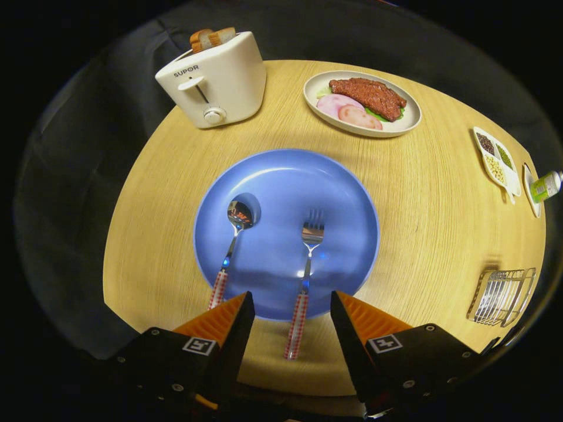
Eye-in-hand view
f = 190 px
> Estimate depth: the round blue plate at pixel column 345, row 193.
about 21.4 centimeters
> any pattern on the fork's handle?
Yes, it has a small red and white checkered pattern.
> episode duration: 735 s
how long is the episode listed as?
735 s
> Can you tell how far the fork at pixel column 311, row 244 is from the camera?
about 20.8 centimeters
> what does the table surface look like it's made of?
light wood or wood-look laminate
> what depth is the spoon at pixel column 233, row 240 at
about 21.9 centimeters
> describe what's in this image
A wrist or gripper camera looks down at a wooden-looking table with a blue plate holding a spoon and fork, plus a white toaster with bread, a dish of meat and sliced vegetables, and a few small items on the right.
